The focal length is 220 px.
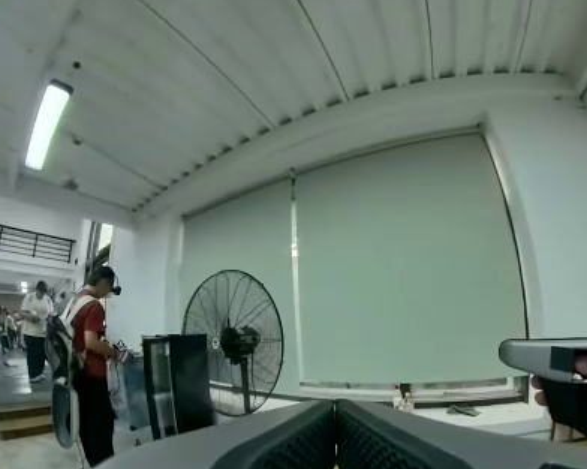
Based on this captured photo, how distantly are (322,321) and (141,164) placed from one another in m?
2.94

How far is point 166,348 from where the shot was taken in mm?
1787

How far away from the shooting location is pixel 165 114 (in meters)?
2.15

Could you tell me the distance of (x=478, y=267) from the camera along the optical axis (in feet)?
4.48

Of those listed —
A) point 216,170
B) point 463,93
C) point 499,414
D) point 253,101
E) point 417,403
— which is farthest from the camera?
point 216,170

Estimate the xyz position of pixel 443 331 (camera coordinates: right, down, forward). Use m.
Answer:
(1.126, 0.699, 1.348)

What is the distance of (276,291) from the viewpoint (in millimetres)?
2206

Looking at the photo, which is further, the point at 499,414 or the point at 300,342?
the point at 300,342

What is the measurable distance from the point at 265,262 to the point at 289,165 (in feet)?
3.54

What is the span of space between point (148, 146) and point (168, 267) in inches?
62.95

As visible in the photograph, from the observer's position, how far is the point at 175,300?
3037 mm

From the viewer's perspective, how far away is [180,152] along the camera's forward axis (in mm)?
2695

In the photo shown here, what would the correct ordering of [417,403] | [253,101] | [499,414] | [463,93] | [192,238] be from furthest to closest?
[192,238], [253,101], [463,93], [417,403], [499,414]

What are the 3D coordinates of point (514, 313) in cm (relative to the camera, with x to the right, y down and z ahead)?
(162.2, 50.9, 111.7)

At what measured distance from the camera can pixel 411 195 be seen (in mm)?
1817

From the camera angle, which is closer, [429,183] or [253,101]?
[429,183]

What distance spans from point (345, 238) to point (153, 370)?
200.4 centimetres

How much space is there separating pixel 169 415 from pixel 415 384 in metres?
2.20

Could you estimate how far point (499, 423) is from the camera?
75.4 centimetres

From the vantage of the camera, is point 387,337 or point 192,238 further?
point 192,238

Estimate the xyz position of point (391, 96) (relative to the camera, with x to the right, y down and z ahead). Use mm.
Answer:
(814, -1279, 1841)

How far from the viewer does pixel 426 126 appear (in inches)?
73.06

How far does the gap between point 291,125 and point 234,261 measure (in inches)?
62.58
